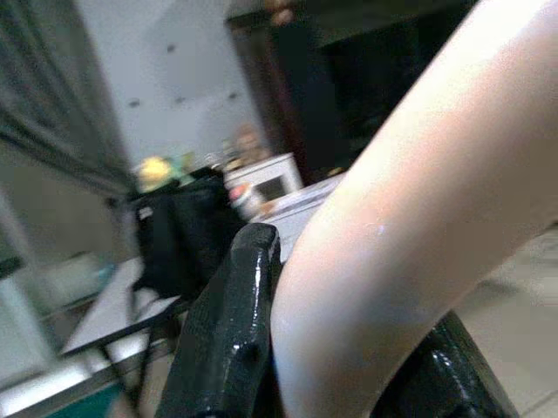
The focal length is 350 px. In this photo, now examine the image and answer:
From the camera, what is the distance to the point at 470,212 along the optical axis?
0.204ft

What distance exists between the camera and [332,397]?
0.06m

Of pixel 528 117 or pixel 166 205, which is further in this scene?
pixel 166 205

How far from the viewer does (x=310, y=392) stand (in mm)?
59

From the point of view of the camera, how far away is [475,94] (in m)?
0.06

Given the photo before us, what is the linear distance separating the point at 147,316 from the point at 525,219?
862 millimetres

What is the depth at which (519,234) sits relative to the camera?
67 mm

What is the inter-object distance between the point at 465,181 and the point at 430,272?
0.062ft

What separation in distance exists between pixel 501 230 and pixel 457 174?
0.01 meters

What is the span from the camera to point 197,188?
0.78m

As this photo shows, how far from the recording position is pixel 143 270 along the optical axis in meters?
0.83

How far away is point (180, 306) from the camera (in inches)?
31.79

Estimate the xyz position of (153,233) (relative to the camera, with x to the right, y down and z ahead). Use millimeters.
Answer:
(-271, 63, 757)

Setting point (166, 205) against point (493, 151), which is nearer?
point (493, 151)

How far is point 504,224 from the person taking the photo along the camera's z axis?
0.06m

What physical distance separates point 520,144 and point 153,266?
2.799 feet

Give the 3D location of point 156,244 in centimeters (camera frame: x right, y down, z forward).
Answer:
(-26.5, 8.6, 75.9)

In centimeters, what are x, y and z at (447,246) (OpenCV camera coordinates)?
(3.1, 0.8, 6.6)

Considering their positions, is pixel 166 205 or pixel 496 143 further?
pixel 166 205

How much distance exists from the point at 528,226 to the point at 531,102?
2.3 cm
